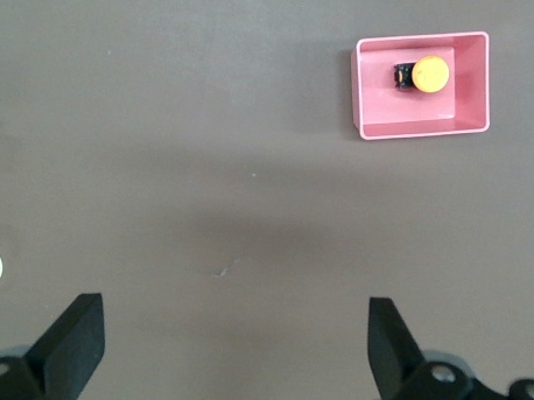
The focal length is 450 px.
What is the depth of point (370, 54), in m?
0.55
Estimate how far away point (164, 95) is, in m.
0.55
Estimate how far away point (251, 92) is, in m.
0.55
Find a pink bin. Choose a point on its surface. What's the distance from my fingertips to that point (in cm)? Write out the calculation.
Where the fingertips would meet: at (240, 308), depth ≈ 16.4 cm
Pink bin: at (421, 40), depth ≈ 50.6 cm
Ahead = object depth − fingertip depth = 50.6 − 16.4 = 34.2 cm
Right of the fingertips ≈ 18.1 cm
Down from the fingertips ≈ -17.7 cm
Straight-line distance = √(ahead² + right² + down²) = √(34.2² + 18.1² + (-17.7)²) = 42.6 cm
